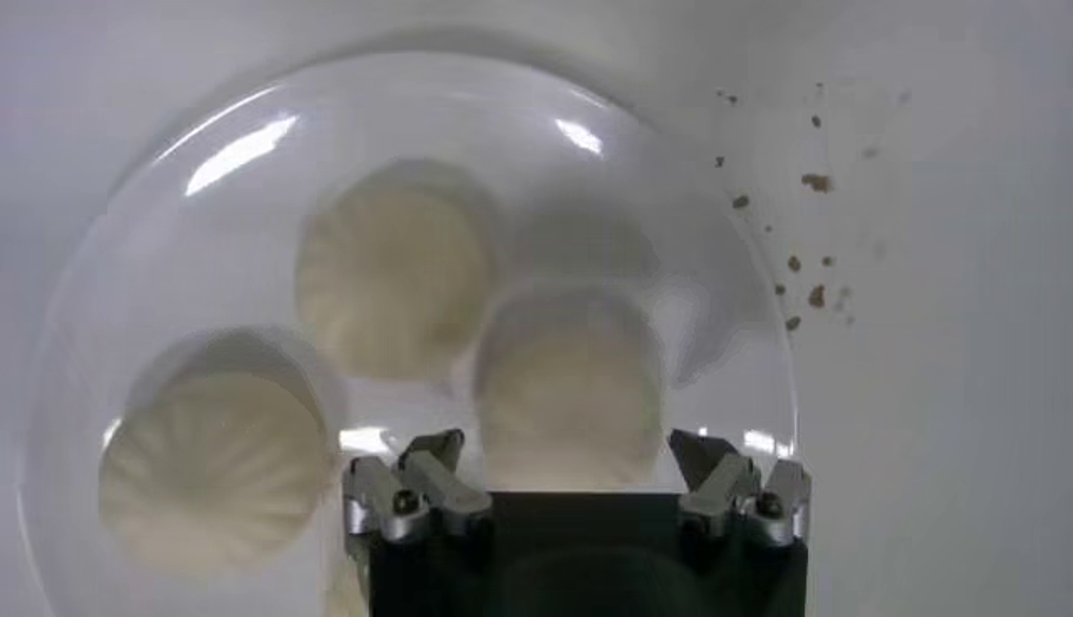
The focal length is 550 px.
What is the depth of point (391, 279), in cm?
21.9
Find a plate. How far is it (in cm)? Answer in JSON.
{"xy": [609, 225], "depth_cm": 25.0}
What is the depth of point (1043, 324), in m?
0.281
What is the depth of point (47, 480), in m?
0.221
